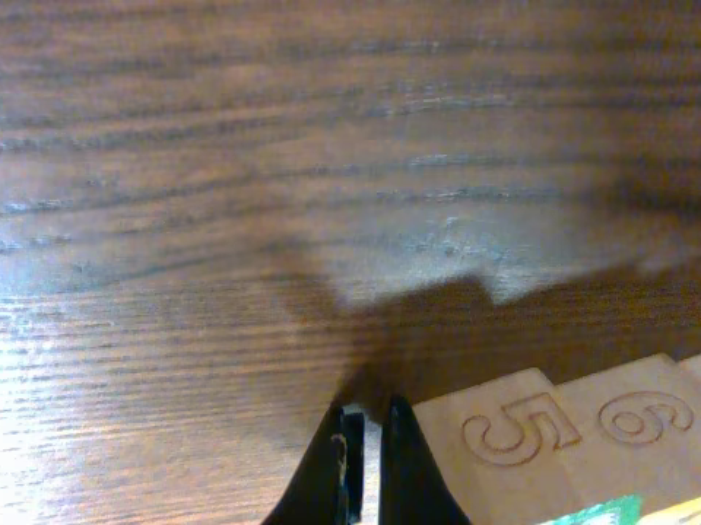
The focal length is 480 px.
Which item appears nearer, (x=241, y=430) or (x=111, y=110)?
(x=111, y=110)

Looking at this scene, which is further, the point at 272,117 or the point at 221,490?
the point at 221,490

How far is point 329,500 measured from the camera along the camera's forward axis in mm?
62

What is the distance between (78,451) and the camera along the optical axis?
88 mm

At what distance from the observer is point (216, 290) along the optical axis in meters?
0.08

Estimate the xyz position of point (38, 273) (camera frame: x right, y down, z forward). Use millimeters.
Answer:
(-47, 2, 71)

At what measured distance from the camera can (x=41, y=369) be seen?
0.258ft

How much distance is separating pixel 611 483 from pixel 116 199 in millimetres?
92

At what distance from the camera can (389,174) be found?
74 millimetres

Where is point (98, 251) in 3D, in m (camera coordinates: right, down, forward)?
(-0.038, -0.002, 0.071)

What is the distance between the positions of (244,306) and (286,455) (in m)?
0.04

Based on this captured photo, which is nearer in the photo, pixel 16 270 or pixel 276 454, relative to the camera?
pixel 16 270

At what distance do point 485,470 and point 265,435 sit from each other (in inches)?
1.68

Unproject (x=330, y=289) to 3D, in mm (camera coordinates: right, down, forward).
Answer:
(-3, 5, 82)

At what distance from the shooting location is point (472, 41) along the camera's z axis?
6.8 cm

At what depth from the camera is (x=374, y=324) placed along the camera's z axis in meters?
0.09

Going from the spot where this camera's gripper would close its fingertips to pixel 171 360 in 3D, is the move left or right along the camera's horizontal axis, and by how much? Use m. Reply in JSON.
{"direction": "left", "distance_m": 0.031}

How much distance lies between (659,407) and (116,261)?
104 mm

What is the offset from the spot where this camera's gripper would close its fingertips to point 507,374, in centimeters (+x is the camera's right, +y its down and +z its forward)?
(3.3, -1.0, 0.5)

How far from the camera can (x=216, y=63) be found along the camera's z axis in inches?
2.47

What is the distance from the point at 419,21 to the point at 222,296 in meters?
0.05

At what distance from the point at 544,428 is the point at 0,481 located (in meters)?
0.10

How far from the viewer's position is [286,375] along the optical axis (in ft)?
0.29

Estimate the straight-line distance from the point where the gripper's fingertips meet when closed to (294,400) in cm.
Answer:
1.3
